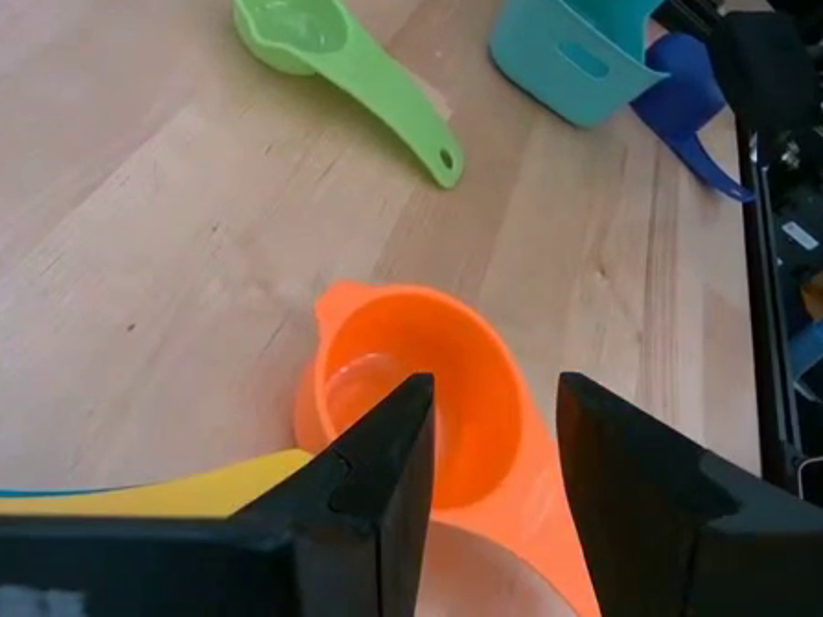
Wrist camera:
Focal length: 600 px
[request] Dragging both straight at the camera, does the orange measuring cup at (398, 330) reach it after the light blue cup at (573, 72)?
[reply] No
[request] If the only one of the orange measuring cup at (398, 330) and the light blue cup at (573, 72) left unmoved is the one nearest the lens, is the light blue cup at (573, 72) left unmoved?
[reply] No
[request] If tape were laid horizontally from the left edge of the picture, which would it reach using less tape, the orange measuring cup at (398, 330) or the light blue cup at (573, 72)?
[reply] The orange measuring cup
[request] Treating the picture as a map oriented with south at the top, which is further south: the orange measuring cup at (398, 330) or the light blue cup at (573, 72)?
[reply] The light blue cup
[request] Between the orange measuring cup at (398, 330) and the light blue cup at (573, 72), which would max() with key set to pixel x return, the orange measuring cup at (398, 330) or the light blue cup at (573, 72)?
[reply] The light blue cup
